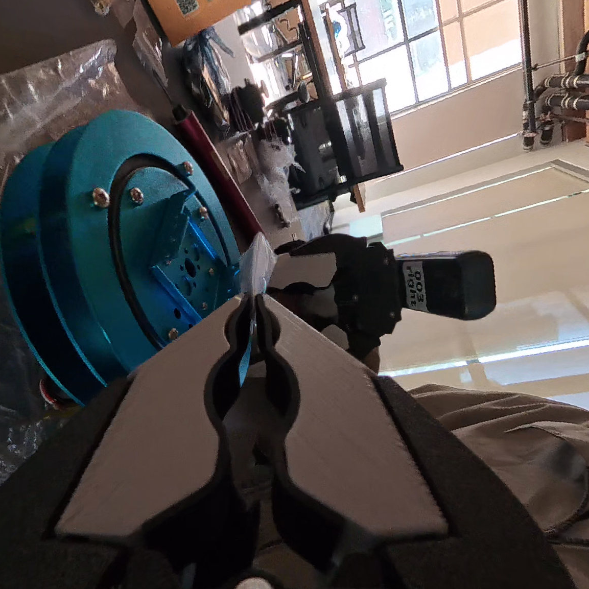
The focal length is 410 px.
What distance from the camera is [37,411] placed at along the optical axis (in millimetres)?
161

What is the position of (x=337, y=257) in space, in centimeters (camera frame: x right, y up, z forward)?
(3.0, 2.6, 31.5)

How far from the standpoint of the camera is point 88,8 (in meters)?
0.279

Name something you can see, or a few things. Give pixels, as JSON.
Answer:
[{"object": "small clear plastic bag", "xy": [259, 266]}, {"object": "blue bracket", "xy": [189, 255]}]

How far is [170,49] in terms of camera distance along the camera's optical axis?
0.389m

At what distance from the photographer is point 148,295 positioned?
137 mm

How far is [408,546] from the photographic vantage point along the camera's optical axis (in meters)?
0.060

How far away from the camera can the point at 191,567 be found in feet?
0.768

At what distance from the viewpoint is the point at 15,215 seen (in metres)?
0.120

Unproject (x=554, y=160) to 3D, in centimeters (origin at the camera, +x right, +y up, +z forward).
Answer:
(294.4, 149.1, 519.4)

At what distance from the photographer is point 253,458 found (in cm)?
38.4

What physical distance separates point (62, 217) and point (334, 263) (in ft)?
0.725

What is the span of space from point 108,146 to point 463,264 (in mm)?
217
